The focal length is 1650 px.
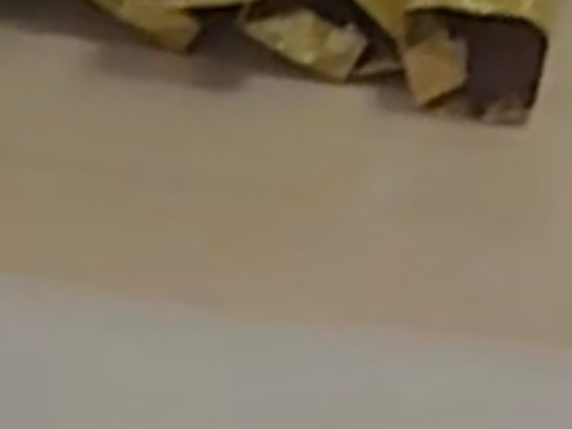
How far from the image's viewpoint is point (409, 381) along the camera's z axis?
0.298 m

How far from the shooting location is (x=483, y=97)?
0.347m

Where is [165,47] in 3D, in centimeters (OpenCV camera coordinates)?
(-2.6, -3.6, 36.6)

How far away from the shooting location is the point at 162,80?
0.361 meters

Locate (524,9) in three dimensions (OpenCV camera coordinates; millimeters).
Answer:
(47, -41, 324)

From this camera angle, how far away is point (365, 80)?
1.158 feet

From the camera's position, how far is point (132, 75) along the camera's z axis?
0.363 metres

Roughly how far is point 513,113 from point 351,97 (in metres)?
0.035

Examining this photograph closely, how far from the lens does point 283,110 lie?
1.151 feet

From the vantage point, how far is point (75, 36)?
1.210 feet

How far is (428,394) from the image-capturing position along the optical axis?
296mm

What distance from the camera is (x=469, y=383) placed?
296 mm

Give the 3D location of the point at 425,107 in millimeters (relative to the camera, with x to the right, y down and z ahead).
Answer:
(29, -22, 348)
